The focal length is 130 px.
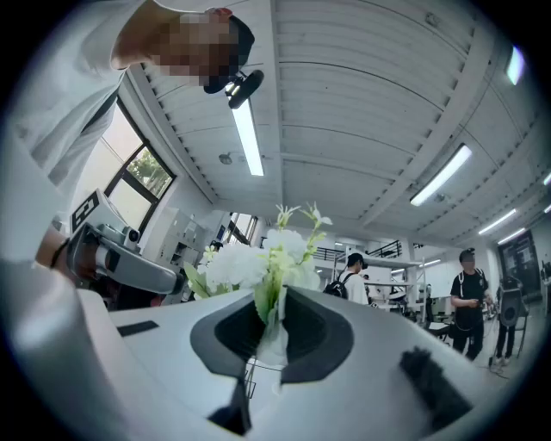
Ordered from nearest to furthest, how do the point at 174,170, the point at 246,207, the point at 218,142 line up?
the point at 218,142 < the point at 174,170 < the point at 246,207

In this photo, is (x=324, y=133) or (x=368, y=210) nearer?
(x=324, y=133)

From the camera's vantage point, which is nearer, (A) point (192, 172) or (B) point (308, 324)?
(B) point (308, 324)

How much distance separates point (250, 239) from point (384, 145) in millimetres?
4835

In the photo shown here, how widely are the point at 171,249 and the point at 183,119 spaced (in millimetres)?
2156

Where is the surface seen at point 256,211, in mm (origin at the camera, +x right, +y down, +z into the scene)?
(-525, -255, 3214)

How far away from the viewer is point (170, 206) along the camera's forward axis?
2114mm

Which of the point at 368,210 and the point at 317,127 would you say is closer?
the point at 317,127

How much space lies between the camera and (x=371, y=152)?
4.711 feet

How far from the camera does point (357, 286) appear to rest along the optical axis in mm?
1132

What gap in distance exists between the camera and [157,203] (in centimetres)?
203.4

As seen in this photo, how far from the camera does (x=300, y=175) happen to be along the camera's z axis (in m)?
2.178

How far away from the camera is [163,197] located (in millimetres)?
2105

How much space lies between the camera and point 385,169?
1.565 metres

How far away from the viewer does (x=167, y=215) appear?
1.881 meters

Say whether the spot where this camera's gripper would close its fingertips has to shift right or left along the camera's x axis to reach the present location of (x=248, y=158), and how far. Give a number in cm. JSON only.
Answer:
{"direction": "left", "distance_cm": 37.8}

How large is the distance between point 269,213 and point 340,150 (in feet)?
6.760

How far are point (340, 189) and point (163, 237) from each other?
3183 millimetres

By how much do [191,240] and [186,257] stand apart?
35.8cm

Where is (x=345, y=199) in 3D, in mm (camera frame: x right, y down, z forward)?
(1383, -450, 2429)

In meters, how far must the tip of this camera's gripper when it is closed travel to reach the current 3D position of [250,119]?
1.518

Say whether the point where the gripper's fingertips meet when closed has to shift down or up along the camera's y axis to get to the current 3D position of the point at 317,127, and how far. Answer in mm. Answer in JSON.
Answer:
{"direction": "up", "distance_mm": 1234}

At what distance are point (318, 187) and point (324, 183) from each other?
0.488 ft

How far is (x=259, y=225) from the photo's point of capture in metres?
5.267

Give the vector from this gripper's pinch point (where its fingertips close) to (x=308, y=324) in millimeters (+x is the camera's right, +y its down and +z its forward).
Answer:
(27, 13, -37)

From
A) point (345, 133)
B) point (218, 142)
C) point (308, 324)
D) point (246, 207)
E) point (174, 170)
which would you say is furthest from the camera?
point (246, 207)

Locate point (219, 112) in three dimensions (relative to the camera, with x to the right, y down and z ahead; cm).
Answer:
(-79.1, -149.2, 137.7)
